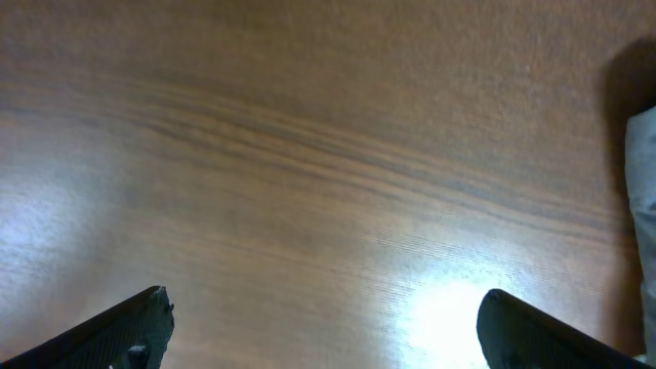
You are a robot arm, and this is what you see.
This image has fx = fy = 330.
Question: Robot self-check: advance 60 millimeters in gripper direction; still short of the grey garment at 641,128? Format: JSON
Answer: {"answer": true}

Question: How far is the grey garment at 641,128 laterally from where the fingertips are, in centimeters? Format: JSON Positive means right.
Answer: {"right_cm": 18.8}

